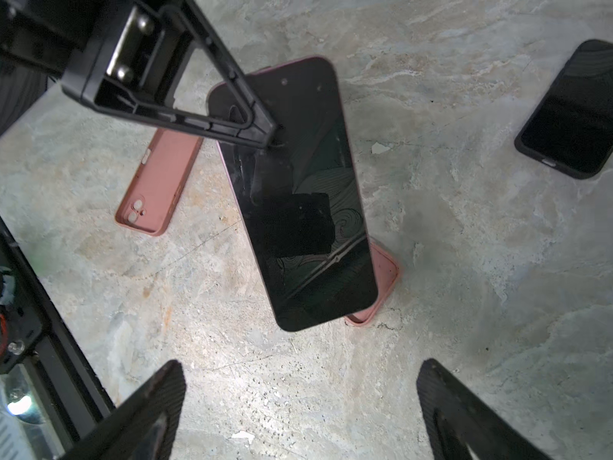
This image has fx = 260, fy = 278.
What is the depth value of the black phone near column 589, row 107 (mm)? Roughly is fine. 272 mm
Let me know the depth of the spot at column 479, row 22. In mm, please. Roughly is fine. 335 mm
how far away is the spot at column 343, row 328 from the camera in this shot
In mm, please. Roughly is fine. 260 mm
i need the depth for the spot at column 125, row 86
In mm, please. Roughly is fine. 109 mm
What's the depth to the spot at column 352, row 41 (mm)? Roughly is fine. 362 mm
Estimate how far from the lens the spot at column 282, row 327 is. In mm, please. Roughly is fine. 167 mm
Compute the depth of the spot at column 403, row 257 in camera coordinates. In mm, please. Roughly is fine. 270 mm
